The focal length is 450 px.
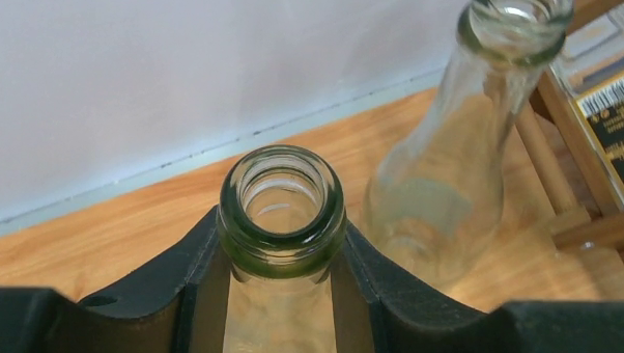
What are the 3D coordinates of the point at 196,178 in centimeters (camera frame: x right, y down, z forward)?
(-11.8, 0.1, 45.1)

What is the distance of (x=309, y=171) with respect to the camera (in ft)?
0.384

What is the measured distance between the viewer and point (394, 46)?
45.2cm

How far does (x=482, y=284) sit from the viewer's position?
391 mm

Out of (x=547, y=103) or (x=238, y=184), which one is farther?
(x=547, y=103)

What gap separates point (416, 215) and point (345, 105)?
264 millimetres

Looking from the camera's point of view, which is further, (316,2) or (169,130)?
(169,130)

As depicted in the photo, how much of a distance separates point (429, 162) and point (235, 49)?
22.9cm

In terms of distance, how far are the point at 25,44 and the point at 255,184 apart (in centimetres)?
27.1

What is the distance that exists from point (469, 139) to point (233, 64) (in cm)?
25.9

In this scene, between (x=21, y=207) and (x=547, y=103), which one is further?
(x=21, y=207)

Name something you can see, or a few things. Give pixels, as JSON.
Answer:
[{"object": "upright bottle", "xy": [282, 214]}]

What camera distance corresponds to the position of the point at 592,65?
0.302 meters

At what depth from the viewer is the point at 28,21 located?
0.283 meters

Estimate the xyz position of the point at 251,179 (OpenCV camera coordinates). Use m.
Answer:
(-0.016, 0.001, 0.118)

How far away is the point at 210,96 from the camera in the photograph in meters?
0.412

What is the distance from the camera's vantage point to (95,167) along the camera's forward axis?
43.7 centimetres

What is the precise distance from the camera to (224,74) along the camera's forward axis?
1.294 ft
